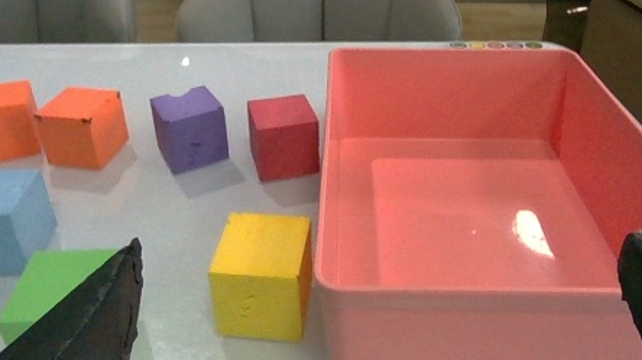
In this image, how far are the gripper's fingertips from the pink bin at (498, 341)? The fingertips are 26.6 cm from the pink bin.
